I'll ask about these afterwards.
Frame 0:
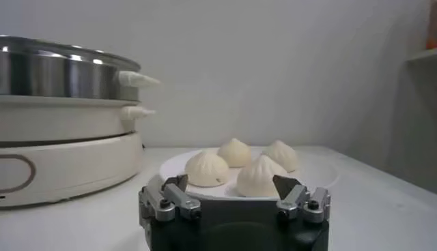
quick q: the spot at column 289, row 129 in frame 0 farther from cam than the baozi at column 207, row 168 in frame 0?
Yes
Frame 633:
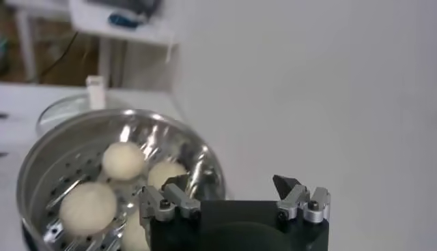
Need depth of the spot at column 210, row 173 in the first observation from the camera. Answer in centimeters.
~37.5 cm
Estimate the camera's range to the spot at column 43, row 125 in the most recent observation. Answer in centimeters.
~58.6 cm
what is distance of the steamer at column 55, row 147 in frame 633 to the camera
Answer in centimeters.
~35.4 cm
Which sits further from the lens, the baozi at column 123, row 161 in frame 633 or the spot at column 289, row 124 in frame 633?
The spot at column 289, row 124 in frame 633
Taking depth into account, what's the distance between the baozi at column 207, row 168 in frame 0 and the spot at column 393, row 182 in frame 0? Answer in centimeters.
~34.5 cm
